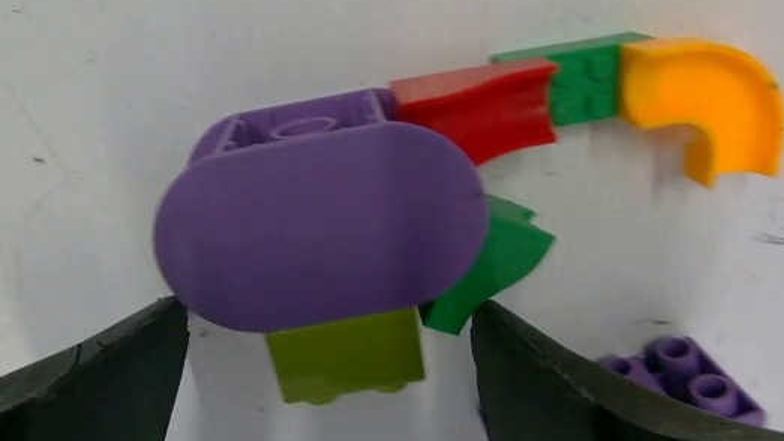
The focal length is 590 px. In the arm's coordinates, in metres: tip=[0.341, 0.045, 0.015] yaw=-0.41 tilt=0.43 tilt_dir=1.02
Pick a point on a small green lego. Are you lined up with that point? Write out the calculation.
Small green lego: at (330, 360)
Where the gripper would land: (326, 311)
Error right in the picture ≈ 0.000 m
Error up in the picture ≈ 0.004 m
Picture right, in the arm's axes = (cos(yaw), sin(yaw)) = (cos(-0.41), sin(-0.41)) = (0.917, -0.399)
Picture up, in the arm's axes = (-sin(yaw), cos(yaw)) = (0.399, 0.917)
Move = error right × picture right + error up × picture up = 0.000 × (0.917, -0.399) + 0.004 × (0.399, 0.917) = (0.002, 0.004) m
New position = tip + move = (0.341, 0.045) + (0.002, 0.004) = (0.343, 0.049) m
Distance to move = √(0.002² + 0.004²) = 0.004 m
Lined up (within 0.02 m)? 0.004 < 0.02, so yes
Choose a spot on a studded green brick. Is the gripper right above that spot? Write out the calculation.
Studded green brick: at (583, 92)
Where the gripper would land: (326, 311)
Error right in the picture ≈ 0.054 m
Error up in the picture ≈ 0.055 m
Picture right, in the arm's axes = (cos(yaw), sin(yaw)) = (cos(-0.41), sin(-0.41)) = (0.917, -0.399)
Picture up, in the arm's axes = (-sin(yaw), cos(yaw)) = (0.399, 0.917)
Move = error right × picture right + error up × picture up = 0.054 × (0.917, -0.399) + 0.055 × (0.399, 0.917) = (0.071, 0.029) m
New position = tip + move = (0.341, 0.045) + (0.071, 0.029) = (0.412, 0.074) m
Distance to move = √(0.071² + 0.029²) = 0.077 m
Lined up (within 0.02 m)? 0.077 ≥ 0.02, so no
